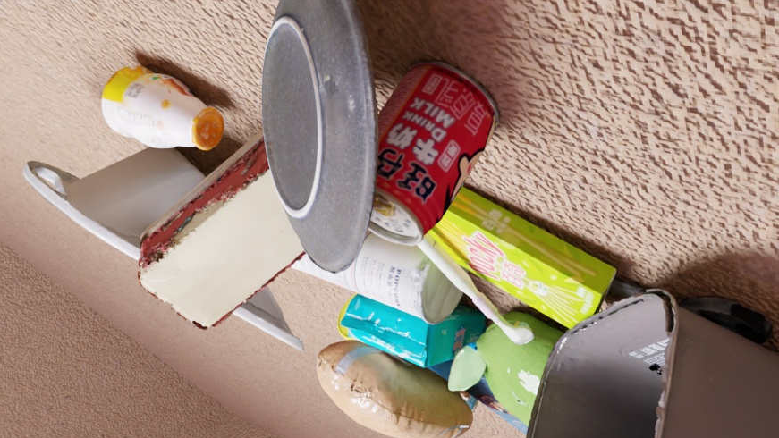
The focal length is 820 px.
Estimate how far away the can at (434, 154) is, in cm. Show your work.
Edges: (468, 75), (371, 231)
Real size across the view ≈ 11.1 cm
Size in the image = √((468 − 371)² + (231 − 75)²) = 184 px
Depth = focal length × real size ÷ size in the image = 820 × 11.1 ÷ 184 = 49.5 cm
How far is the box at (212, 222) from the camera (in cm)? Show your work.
Edges: (141, 285), (272, 176)
Real size across the view ≈ 14.1 cm
Size in the image = √((272 − 141)² + (285 − 176)²) = 170 px
Depth = focal length × real size ÷ size in the image = 820 × 14.1 ÷ 170 = 68.0 cm
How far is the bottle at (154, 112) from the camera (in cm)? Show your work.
Edges: (104, 87), (222, 136)
Real size across the view ≈ 11.0 cm
Size in the image = √((222 − 104)² + (136 − 87)²) = 128 px
Depth = focal length × real size ÷ size in the image = 820 × 11.0 ÷ 128 = 70.5 cm
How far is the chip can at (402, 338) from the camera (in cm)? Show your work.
Edges: (337, 316), (483, 331)
Real size across the view ≈ 17.3 cm
Size in the image = √((483 − 337)² + (331 − 316)²) = 147 px
Depth = focal length × real size ÷ size in the image = 820 × 17.3 ÷ 147 = 96.5 cm
